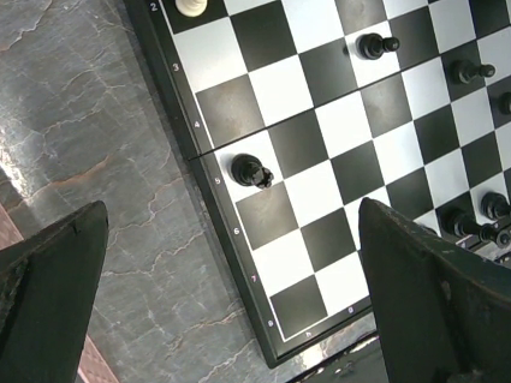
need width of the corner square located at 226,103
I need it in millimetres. Just about 30 millimetres.
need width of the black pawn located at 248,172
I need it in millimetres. Just about 16 millimetres.
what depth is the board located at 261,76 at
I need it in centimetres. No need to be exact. 26 centimetres from the camera.
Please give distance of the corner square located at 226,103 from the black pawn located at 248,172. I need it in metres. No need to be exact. Roughly 0.04 metres.
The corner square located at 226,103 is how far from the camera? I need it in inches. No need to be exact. Its depth is about 10 inches.
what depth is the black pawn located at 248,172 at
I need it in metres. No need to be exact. Somewhere near 0.25 metres.
